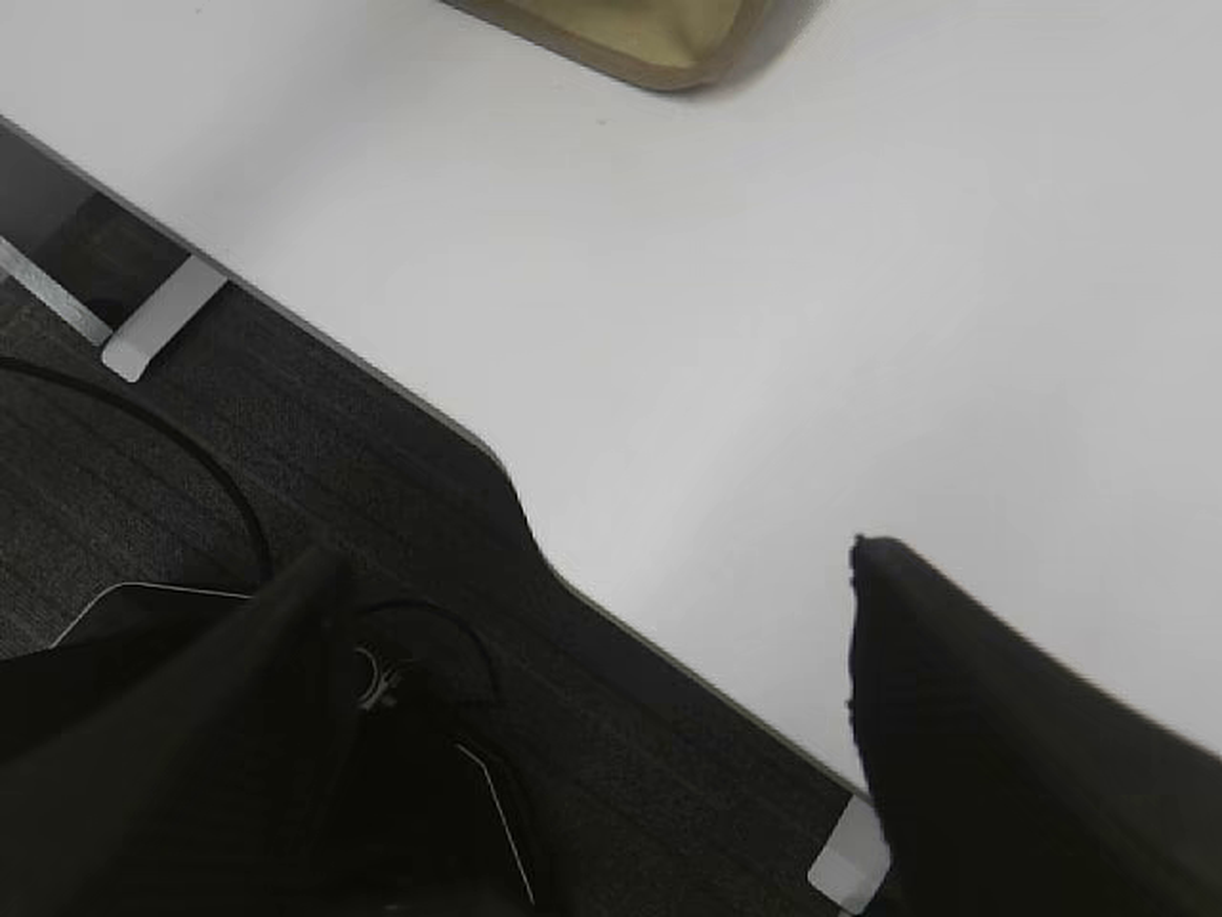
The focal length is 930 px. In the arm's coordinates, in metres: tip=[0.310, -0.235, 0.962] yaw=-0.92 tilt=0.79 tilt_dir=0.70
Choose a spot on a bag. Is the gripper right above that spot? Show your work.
Bag: pixel (640, 41)
Spot straight below the gripper: (632, 755)
Error right in the picture: about 0.011 m
Error up in the picture: about 0.257 m
Picture right, in the arm's axes = (cos(yaw), sin(yaw)) = (cos(-0.92), sin(-0.92)) = (0.606, -0.796)
Picture up, in the arm's axes = (-sin(yaw), cos(yaw)) = (0.796, 0.606)
Move = error right * picture right + error up * picture up = 0.011 * (0.606, -0.796) + 0.257 * (0.796, 0.606) = (0.211, 0.147) m
Target = tip + move = (0.310, -0.235) + (0.211, 0.147) = (0.521, -0.088) m
Distance to move = sqrt(0.211^2 + 0.147^2) = 0.257 m
Lined up (within 0.02 m)? 0.257 >= 0.02, so no
